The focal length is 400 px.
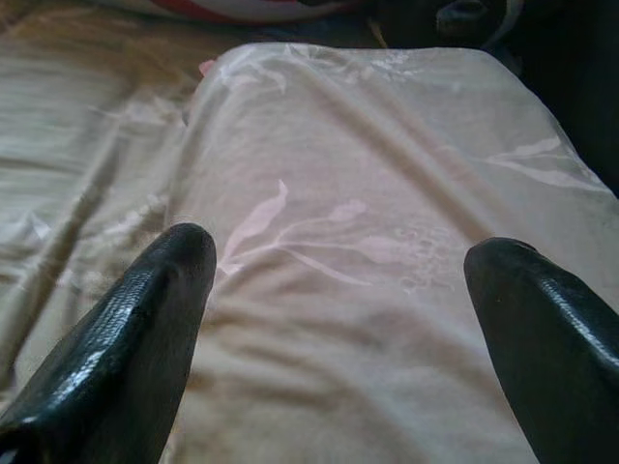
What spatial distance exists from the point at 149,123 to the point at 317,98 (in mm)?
209

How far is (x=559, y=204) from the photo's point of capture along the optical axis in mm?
309

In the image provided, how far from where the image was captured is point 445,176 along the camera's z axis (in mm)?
314

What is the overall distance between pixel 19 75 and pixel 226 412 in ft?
1.533

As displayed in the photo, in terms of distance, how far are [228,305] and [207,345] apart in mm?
25

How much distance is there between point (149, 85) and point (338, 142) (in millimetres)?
294

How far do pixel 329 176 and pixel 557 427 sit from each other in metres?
0.244

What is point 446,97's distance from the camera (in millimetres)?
387

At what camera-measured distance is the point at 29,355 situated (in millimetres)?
270

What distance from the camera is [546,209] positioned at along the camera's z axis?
30.4cm

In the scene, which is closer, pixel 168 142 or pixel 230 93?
pixel 230 93

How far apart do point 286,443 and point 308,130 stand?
23.6 centimetres

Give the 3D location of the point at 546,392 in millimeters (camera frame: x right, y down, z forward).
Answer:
(43, 30, 71)

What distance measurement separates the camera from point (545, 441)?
7.2 cm

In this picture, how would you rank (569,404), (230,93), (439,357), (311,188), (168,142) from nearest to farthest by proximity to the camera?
(569,404), (439,357), (311,188), (230,93), (168,142)

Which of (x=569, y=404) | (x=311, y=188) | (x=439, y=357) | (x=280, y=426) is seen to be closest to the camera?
(x=569, y=404)

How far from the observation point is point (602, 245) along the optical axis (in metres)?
0.288

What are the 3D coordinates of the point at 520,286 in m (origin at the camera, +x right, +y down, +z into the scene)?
(0.042, 0.011, 0.078)

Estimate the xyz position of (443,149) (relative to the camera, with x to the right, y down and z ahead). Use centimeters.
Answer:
(11.3, -7.2, 33.4)

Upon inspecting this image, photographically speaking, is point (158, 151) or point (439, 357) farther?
point (158, 151)

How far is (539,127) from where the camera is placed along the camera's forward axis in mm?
374

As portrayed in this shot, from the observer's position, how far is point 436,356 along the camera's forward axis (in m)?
0.214

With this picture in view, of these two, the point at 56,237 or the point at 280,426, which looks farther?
the point at 56,237
